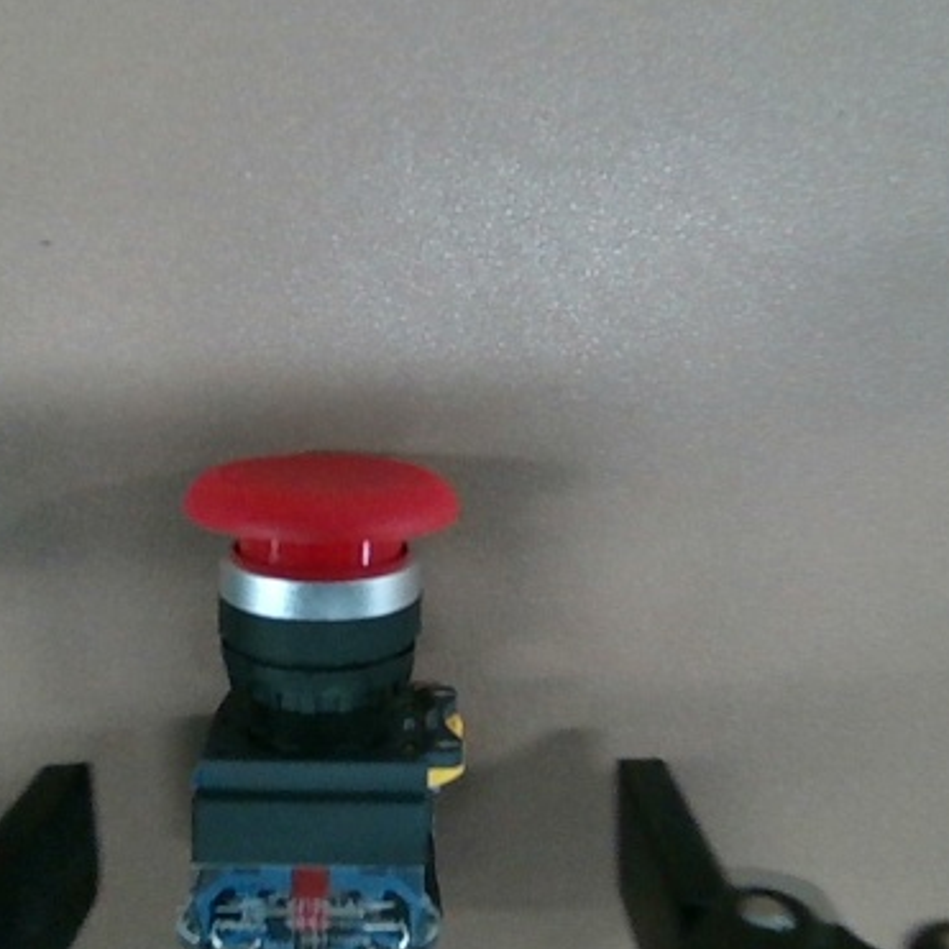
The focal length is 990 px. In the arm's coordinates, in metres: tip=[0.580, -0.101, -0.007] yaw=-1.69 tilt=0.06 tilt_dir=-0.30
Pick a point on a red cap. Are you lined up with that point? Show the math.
Red cap: at (318, 505)
Where the gripper would land: (355, 788)
Error right in the image ≈ -0.003 m
Error up in the image ≈ 0.050 m
Image right, in the arm's axes = (cos(yaw), sin(yaw)) = (cos(-1.69), sin(-1.69)) = (-0.119, -0.993)
Image up, in the arm's axes = (-sin(yaw), cos(yaw)) = (0.993, -0.119)
Move = error right * image right + error up * image up = -0.003 * (-0.119, -0.993) + 0.050 * (0.993, -0.119) = (0.050, -0.003) m
Target = tip + move = (0.580, -0.101) + (0.050, -0.003) = (0.630, -0.104) m
Distance to move = sqrt(0.050^2 + (-0.003)^2) = 0.050 m
Lined up (within 0.02 m)? 0.050 >= 0.02, so no
